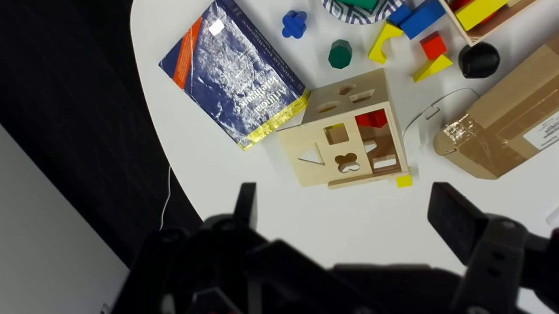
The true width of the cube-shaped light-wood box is 19 cm.
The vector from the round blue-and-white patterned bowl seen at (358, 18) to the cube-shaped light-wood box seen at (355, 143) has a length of 20 cm.
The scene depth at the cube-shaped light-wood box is 53 cm.
